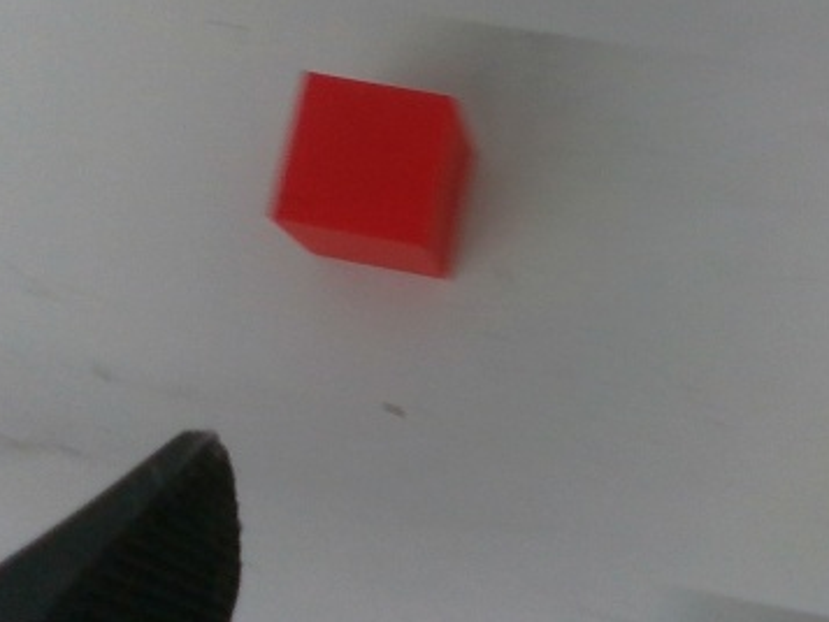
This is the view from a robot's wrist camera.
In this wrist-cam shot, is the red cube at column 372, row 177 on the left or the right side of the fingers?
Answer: left
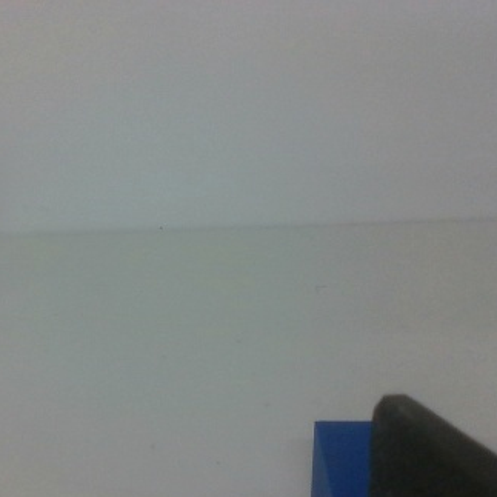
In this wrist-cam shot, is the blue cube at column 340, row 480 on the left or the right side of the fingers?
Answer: right
